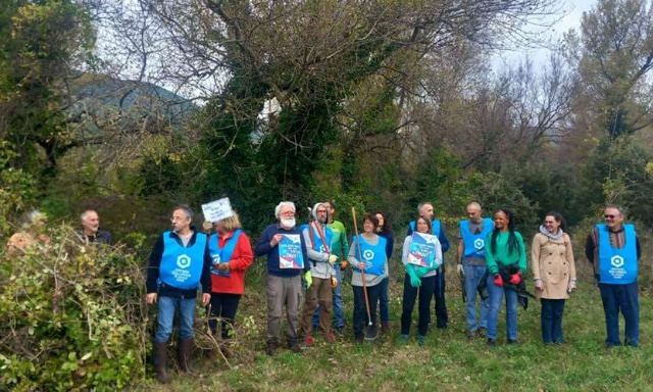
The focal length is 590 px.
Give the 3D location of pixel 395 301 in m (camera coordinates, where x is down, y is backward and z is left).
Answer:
(1.87, -10.46, -1.22)

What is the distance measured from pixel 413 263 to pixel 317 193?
5.97 metres

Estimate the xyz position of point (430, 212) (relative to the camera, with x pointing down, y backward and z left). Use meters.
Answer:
(0.23, -8.16, -1.43)

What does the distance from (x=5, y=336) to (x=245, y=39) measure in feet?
22.2

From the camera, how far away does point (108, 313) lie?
5.68 metres

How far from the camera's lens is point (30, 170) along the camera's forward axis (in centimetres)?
1170

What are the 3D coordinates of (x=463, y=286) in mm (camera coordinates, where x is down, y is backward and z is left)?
(1295, -8477, -1969)

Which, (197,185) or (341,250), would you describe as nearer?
(341,250)

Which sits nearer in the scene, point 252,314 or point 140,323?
point 140,323

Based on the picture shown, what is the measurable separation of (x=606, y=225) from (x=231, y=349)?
495 centimetres

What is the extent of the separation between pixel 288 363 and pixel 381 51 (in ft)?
26.3

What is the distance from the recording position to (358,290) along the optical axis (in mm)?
7762

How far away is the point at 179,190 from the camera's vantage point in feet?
41.7

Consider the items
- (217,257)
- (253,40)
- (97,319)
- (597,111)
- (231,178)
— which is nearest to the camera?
(97,319)

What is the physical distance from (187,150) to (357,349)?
554 cm

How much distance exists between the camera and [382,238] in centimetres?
793

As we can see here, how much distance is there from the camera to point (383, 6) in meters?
11.2

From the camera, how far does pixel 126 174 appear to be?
1234 centimetres

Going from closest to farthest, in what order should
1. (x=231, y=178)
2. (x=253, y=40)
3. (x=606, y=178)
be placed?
(x=253, y=40), (x=231, y=178), (x=606, y=178)

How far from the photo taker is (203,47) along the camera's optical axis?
10734 millimetres

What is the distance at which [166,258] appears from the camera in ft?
19.5

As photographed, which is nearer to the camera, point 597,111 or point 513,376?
point 513,376

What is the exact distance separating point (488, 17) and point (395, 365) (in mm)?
8481
